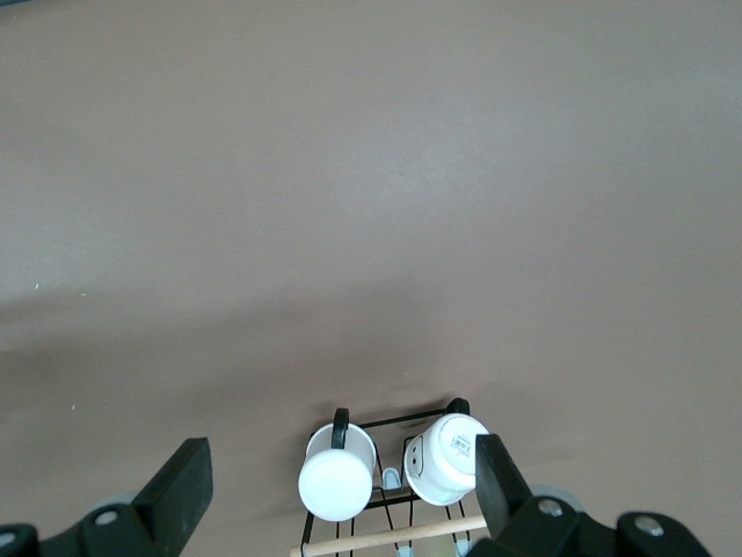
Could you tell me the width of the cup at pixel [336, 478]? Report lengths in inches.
3.1

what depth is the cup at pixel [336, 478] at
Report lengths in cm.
51.0

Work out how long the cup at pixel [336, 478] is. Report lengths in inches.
4.5

